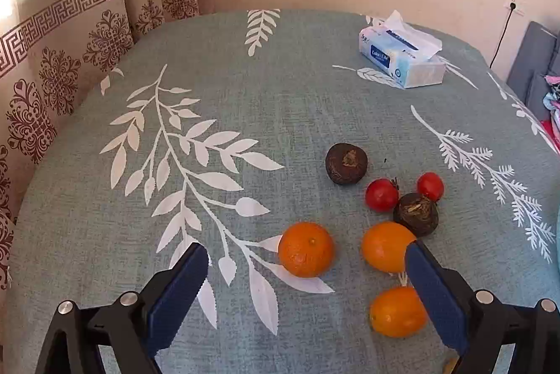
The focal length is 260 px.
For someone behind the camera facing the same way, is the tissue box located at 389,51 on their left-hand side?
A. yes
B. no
B.

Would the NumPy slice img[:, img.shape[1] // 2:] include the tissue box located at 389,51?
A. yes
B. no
A.

